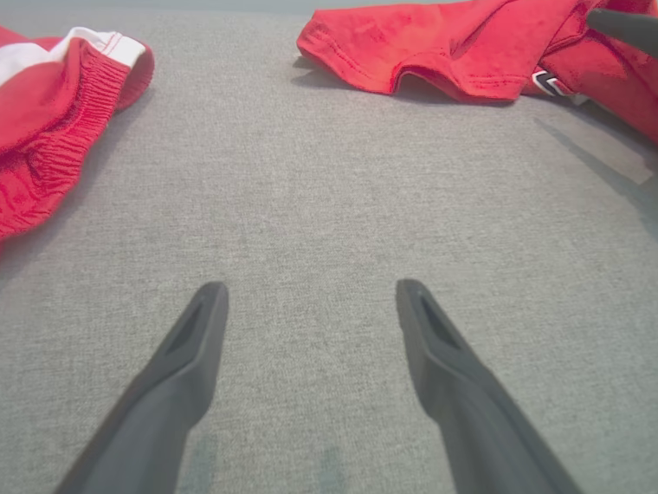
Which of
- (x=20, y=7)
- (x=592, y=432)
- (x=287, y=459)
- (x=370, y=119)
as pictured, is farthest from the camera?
(x=20, y=7)

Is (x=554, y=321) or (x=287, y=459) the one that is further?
(x=554, y=321)

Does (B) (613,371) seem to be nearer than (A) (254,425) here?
No

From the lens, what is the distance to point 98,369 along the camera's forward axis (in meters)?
0.15

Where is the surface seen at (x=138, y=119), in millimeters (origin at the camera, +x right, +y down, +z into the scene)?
(-109, -73, 240)

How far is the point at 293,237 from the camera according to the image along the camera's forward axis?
202 mm

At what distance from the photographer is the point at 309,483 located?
0.491ft

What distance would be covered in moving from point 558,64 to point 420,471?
12.13 inches

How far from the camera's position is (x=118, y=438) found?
2.49 inches

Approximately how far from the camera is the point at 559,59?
321mm

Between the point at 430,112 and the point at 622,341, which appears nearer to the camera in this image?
the point at 622,341

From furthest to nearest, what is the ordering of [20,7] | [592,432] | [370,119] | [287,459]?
[20,7] > [370,119] > [592,432] > [287,459]

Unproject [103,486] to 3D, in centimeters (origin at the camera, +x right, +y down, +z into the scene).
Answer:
(-3.0, 3.2, 5.7)

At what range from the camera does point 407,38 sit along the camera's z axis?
0.30 metres

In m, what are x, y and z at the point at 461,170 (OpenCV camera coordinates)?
(0.078, -0.045, 0.255)

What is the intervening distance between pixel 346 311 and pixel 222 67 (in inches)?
8.19

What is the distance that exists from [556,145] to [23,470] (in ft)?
1.08

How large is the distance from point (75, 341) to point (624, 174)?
32.9 centimetres

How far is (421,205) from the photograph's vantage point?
0.23 metres

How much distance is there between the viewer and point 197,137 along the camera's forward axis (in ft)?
0.78

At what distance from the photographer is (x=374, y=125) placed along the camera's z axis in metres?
0.27

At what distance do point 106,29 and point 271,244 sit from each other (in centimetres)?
26.4

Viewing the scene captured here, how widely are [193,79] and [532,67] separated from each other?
246mm
